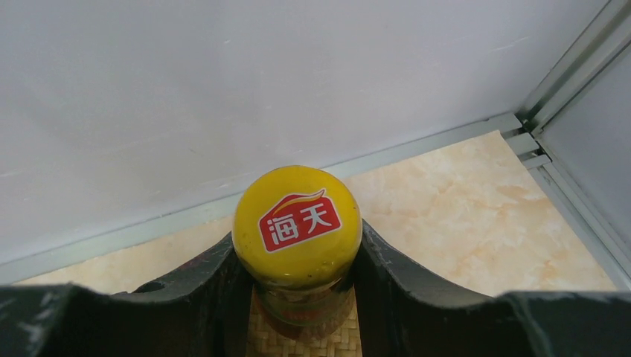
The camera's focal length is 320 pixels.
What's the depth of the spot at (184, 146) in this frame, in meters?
About 0.238m.

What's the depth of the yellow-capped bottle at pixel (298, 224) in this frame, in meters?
About 0.095m.

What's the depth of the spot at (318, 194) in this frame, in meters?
About 0.100m.

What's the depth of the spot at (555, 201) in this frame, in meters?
About 0.307m.

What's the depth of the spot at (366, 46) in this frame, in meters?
About 0.215m.

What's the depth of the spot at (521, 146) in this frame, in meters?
About 0.340m.

